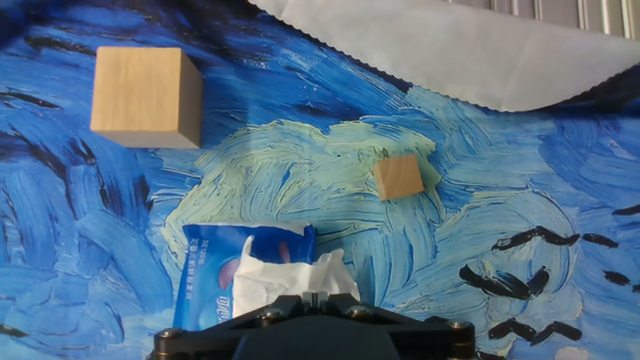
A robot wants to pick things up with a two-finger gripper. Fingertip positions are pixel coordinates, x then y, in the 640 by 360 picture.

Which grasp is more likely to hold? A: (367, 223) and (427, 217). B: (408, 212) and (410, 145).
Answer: B

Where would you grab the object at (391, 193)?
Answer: [[362, 186], [426, 173]]

